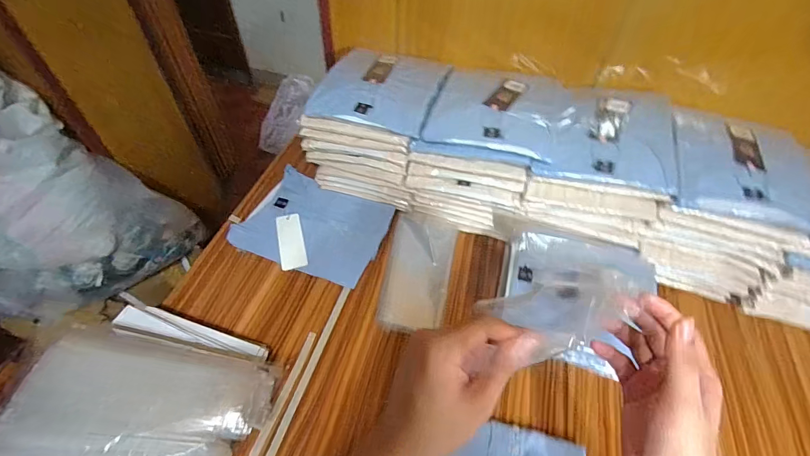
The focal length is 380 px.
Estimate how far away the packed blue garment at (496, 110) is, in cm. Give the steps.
Edges: (443, 85), (570, 106)
Actual size ≈ 23.2 cm
Size in the image = √((570 - 443)² + (106 - 85)²) = 129 px
Distance from the camera = focal length × actual size / size in the image = 380 × 23.2 / 129 = 68.3 cm
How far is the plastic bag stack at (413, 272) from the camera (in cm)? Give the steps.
Edges: (428, 215), (405, 330)
Actual size ≈ 22.1 cm
Size in the image = √((428 - 405)² + (330 - 215)²) = 117 px
Distance from the camera = focal length × actual size / size in the image = 380 × 22.1 / 117 = 71.8 cm
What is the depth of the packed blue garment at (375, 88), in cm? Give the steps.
Edges: (301, 123), (449, 67)
Actual size ≈ 29.7 cm
Size in the image = √((449 - 301)² + (123 - 67)²) = 158 px
Distance from the camera = focal length × actual size / size in the image = 380 × 29.7 / 158 = 71.4 cm
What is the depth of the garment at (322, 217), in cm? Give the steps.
Edges: (231, 224), (361, 276)
Actual size ≈ 27.8 cm
Size in the image = √((361 - 231)² + (276 - 224)²) = 140 px
Distance from the camera = focal length × actual size / size in the image = 380 × 27.8 / 140 = 75.5 cm
